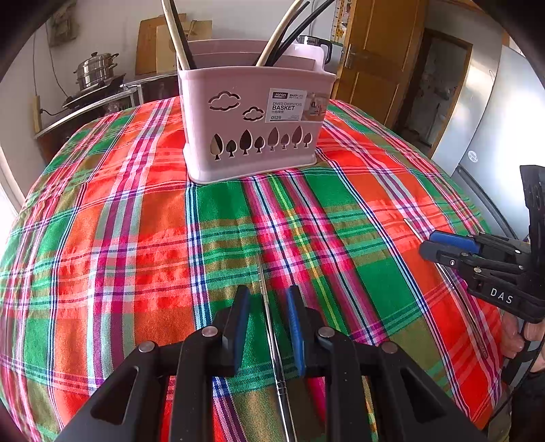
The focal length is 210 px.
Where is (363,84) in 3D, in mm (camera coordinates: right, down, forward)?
(642, -1054, 1034)

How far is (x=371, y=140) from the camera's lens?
314 millimetres

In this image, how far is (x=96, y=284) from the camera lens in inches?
4.38

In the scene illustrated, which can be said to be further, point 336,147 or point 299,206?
point 336,147

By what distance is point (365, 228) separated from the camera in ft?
0.575

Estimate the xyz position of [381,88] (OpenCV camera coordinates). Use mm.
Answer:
(838, -1122, 1103)

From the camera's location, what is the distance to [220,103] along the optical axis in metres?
0.139

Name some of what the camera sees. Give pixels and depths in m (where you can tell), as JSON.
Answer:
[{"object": "wooden door", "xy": [381, 57]}, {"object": "thin metal chopstick", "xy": [272, 340], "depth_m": 0.112}, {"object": "steamer pot", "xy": [97, 69]}]

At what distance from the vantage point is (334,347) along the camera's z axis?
6.7cm

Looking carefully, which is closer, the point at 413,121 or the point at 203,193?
the point at 203,193

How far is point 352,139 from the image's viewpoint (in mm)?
299

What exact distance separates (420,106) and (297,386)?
12.768 feet

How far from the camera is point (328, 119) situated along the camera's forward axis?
0.354m

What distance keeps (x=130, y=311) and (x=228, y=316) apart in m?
0.075

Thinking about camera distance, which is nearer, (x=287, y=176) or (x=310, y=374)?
(x=310, y=374)

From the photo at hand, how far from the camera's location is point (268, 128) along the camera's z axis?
0.176 meters

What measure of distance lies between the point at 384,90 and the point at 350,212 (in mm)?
1644

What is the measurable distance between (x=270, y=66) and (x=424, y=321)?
0.802ft
